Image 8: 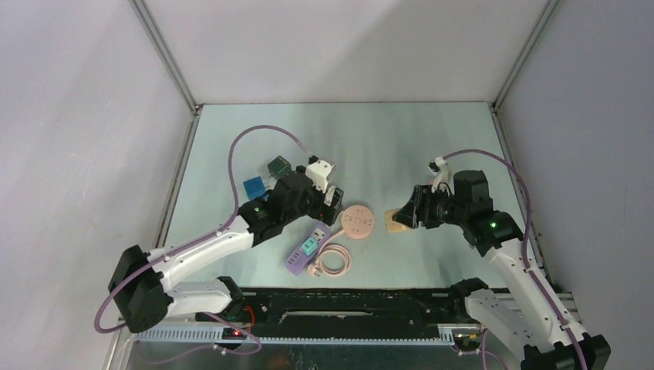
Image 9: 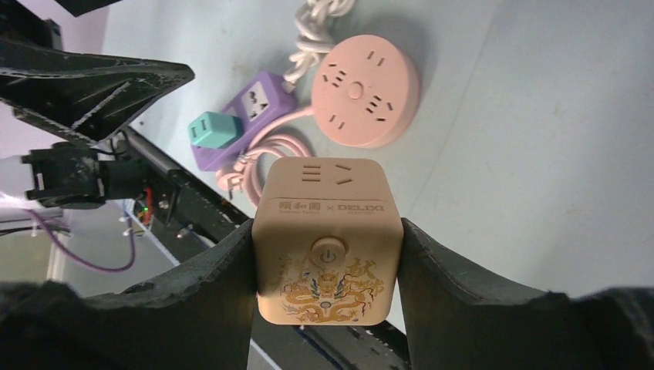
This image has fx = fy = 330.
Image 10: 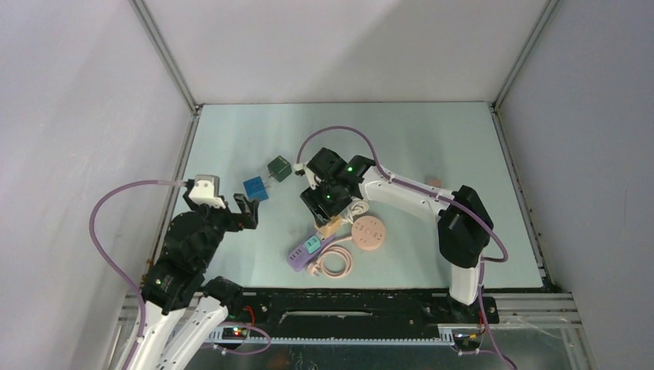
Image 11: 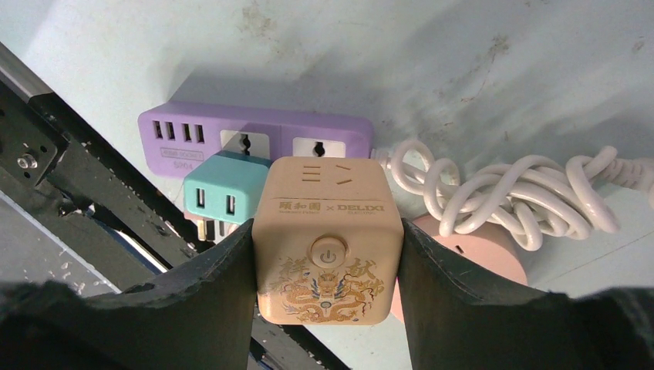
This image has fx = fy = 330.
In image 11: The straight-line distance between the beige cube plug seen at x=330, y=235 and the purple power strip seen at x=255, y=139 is 11.7 centimetres.
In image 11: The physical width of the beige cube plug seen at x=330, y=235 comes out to 5.4 centimetres.
